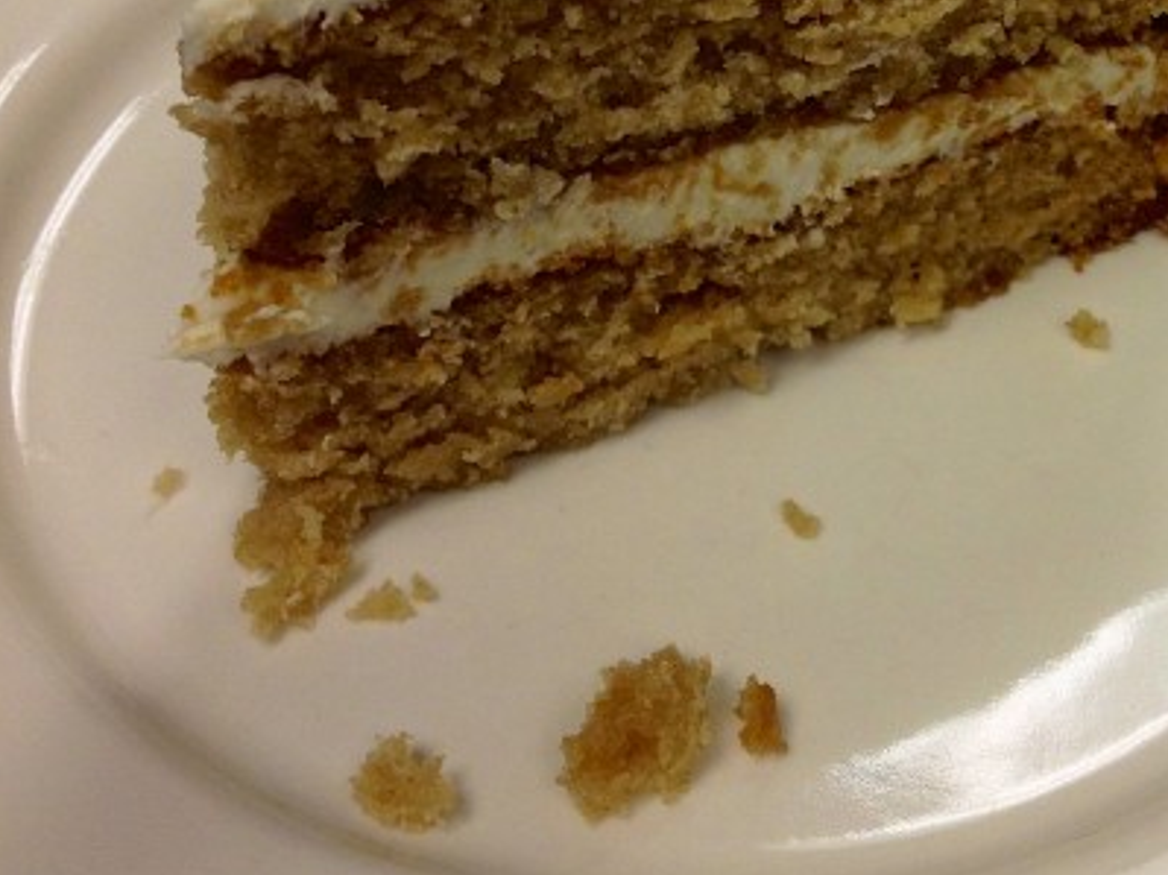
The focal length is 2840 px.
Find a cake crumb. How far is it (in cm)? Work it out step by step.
Location: (639, 733)
Edge pixels: (584, 812), (695, 656)
Size in the image = sqrt((695 - 584)^2 + (812 - 656)^2) = 191 px
Actual size: about 1.8 cm
Depth = focal length * actual size / size in the image = 2840 * 1.8 / 191 = 26.8 cm
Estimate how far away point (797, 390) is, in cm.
30.8
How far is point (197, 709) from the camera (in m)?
0.268
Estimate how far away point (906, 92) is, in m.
0.307
